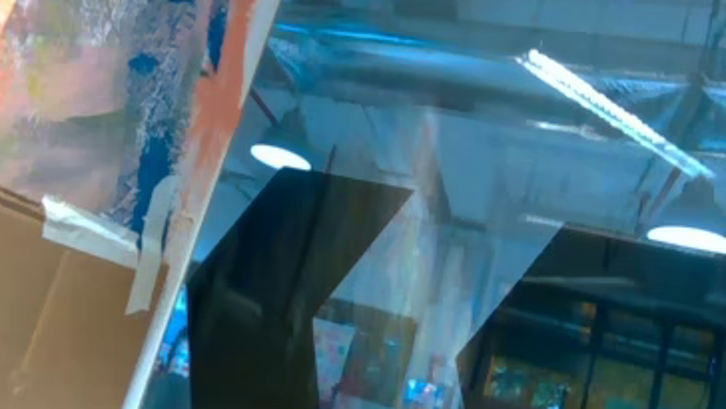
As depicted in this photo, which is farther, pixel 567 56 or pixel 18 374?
pixel 567 56

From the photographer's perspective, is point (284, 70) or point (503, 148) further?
point (284, 70)

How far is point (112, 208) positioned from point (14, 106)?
19.1 cm

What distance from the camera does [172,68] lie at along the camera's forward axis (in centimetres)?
83.7

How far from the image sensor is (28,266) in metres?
0.649

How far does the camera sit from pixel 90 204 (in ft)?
2.389

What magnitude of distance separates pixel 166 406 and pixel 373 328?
0.319 m

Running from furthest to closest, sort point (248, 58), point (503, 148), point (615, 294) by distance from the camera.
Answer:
point (248, 58)
point (503, 148)
point (615, 294)

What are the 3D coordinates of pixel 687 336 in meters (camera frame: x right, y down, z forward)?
(0.386, 0.158, 0.791)

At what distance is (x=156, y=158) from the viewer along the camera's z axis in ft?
2.740

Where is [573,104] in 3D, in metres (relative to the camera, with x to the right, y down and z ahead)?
(0.286, -0.135, 0.912)

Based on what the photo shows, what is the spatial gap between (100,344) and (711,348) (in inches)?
29.11

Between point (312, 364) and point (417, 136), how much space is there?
1.159 ft

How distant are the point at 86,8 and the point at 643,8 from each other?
73.6 cm

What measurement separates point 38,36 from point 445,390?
2.028ft

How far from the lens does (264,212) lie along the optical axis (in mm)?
956

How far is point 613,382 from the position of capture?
2.589ft

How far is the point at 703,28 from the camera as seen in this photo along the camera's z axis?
91.4 cm

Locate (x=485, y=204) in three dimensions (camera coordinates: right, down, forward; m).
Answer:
(0.164, 0.001, 0.889)

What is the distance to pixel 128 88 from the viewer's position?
76.2 centimetres

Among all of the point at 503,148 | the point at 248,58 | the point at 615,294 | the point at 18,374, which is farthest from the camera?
the point at 248,58

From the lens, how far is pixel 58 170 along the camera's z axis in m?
0.674

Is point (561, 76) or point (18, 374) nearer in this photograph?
point (18, 374)
